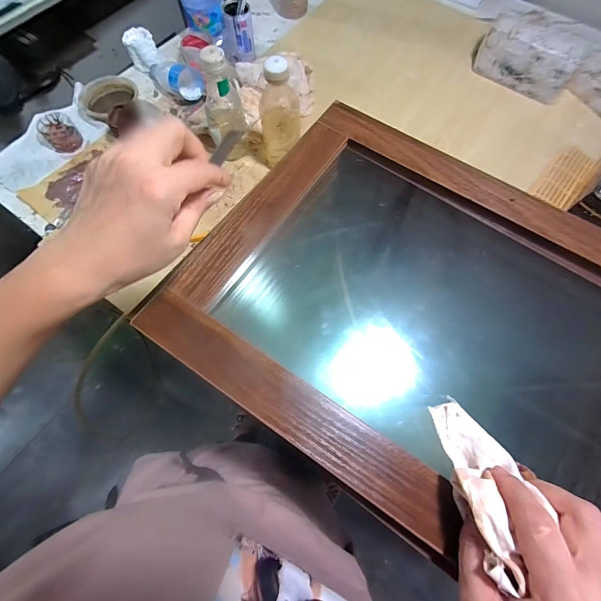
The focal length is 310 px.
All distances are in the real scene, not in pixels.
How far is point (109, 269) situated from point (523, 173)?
850mm

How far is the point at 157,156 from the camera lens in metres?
0.212

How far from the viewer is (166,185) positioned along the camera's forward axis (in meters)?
0.202

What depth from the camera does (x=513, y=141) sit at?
0.736 metres

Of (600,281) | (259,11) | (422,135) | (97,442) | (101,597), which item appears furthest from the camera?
(97,442)

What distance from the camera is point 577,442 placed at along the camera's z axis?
0.309m

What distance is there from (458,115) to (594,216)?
1.247ft

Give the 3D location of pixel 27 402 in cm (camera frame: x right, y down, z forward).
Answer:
(-119.2, 44.4, 138.6)

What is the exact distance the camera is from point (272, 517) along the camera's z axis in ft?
0.994

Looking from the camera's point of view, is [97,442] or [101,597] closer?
[101,597]

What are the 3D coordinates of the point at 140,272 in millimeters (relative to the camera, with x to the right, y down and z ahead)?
(-114, -20, 224)

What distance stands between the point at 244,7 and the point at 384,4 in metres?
0.512

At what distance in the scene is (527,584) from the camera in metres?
0.177

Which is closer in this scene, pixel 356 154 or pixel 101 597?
pixel 101 597

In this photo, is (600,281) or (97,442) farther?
(97,442)

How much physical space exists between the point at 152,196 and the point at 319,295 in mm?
483

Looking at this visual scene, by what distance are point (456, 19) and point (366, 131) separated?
91.7 cm

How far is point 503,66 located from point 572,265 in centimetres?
74.3

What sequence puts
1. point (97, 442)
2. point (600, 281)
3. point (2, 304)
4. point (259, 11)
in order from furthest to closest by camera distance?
point (97, 442), point (259, 11), point (600, 281), point (2, 304)

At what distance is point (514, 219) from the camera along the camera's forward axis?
327 millimetres

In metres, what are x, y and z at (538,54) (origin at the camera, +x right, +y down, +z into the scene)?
(0.552, -0.572, 0.711)

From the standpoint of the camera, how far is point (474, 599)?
190 mm

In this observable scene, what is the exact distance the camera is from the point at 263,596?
0.211m
